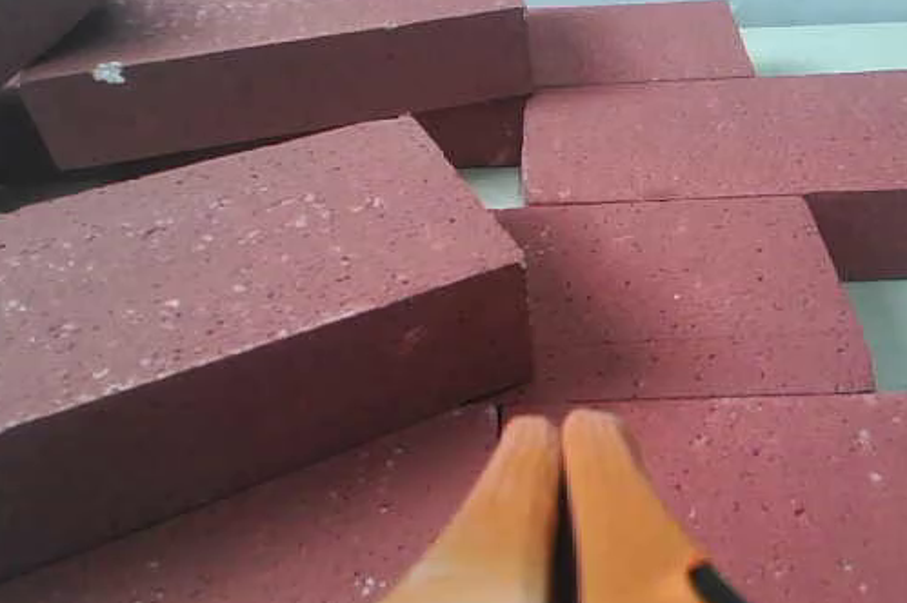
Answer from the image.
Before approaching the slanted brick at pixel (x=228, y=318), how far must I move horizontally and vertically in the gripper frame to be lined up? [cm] left 9.5 centimetres, then down 3.8 centimetres
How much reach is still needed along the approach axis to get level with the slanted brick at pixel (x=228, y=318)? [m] 0.132 metres
